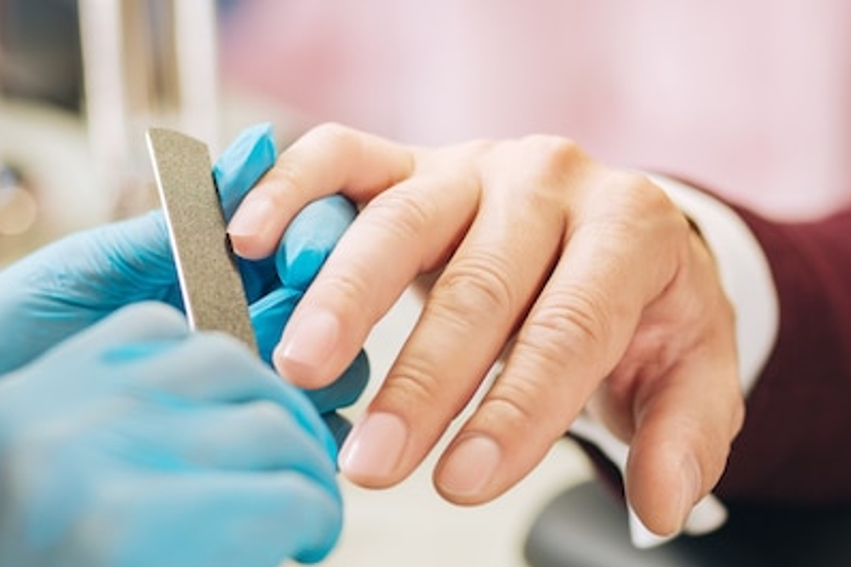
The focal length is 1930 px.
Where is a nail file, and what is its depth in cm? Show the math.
Location: (199, 236)
Endpoints: (165, 129), (255, 351)
Size in pixels = √((255 − 165)² + (351 − 129)²) = 240 px
True size ≈ 6.3 cm
Depth = focal length × true size ÷ size in pixels = 1930 × 6.3 ÷ 240 = 50.7 cm
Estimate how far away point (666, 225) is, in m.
0.56
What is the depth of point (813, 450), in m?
0.67
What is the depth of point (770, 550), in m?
0.66
